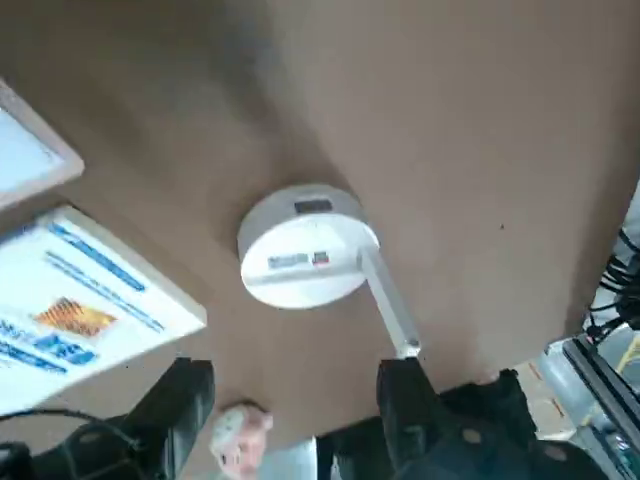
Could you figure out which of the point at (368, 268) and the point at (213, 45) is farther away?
the point at (368, 268)
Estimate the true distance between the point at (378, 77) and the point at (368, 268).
approx. 14.3 centimetres
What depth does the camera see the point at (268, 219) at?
approx. 28.9 centimetres
